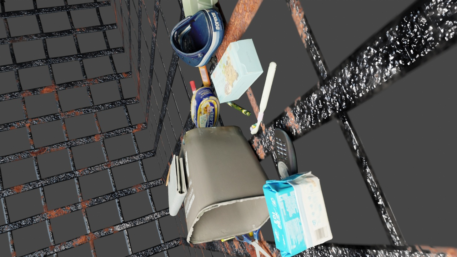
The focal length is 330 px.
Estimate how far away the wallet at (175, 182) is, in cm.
77.5
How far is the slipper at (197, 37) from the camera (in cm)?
79.7
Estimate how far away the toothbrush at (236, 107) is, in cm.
82.5
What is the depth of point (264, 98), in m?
0.650
